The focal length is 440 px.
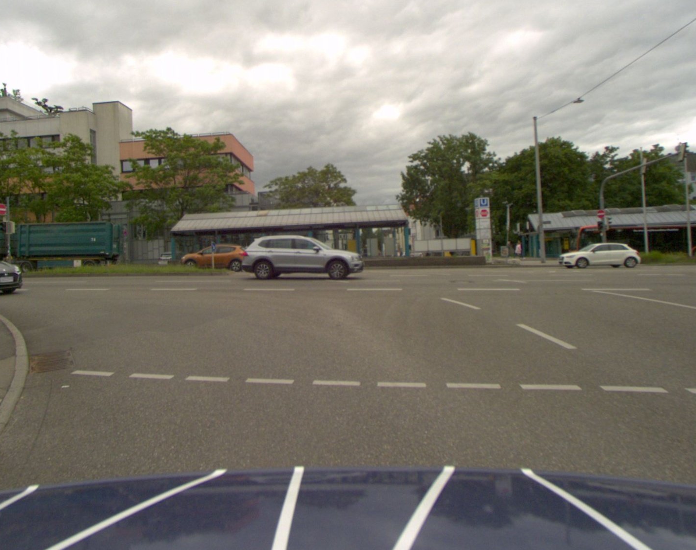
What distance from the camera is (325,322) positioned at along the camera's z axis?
27.2 feet

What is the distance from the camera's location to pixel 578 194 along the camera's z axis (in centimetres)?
6037

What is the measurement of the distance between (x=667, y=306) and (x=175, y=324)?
9.32m

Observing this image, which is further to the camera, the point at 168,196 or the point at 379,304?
the point at 168,196

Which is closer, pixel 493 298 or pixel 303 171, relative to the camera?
pixel 493 298

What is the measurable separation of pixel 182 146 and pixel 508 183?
44547 mm

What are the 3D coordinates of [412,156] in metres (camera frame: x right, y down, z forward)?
(10.99, -21.08, 78.79)

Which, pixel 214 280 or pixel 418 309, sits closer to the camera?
pixel 418 309

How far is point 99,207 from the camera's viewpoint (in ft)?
129

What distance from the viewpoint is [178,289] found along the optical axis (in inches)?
554

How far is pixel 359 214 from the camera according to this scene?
3464cm

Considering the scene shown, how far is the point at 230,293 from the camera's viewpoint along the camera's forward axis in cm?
1283

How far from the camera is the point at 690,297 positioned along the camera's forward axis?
34.1ft

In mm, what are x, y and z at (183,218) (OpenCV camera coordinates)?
(-15896, -5431, 40722)

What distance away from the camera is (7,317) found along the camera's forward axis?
8.96 meters

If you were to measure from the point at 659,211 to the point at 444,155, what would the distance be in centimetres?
3637

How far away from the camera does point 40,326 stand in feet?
26.7

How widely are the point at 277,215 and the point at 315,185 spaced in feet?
24.4

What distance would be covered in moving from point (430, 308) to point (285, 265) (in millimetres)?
8678

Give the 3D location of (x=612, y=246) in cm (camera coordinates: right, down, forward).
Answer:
(1448, -168, 2640)

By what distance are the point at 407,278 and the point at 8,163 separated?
1649 inches

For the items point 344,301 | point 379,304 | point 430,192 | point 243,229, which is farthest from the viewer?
point 430,192

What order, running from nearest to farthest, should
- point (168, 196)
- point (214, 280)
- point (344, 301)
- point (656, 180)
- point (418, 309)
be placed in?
point (418, 309), point (344, 301), point (214, 280), point (168, 196), point (656, 180)
